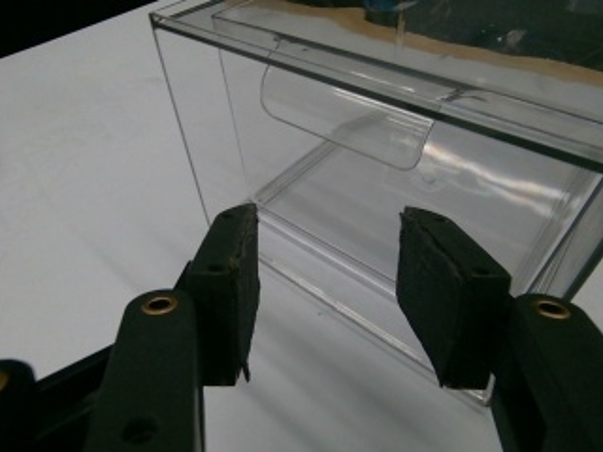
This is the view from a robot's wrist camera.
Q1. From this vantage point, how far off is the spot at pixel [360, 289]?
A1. I'd estimate 0.196 m.

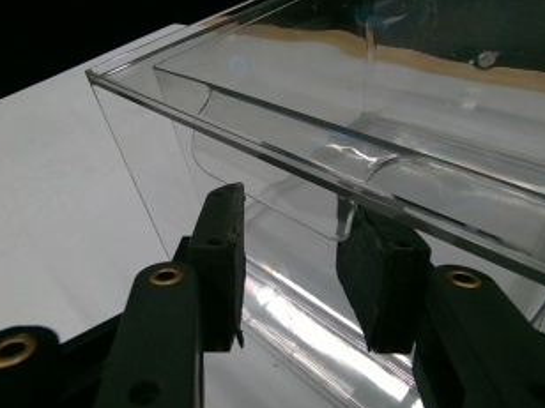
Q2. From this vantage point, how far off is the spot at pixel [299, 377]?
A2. I'd estimate 0.161 m.

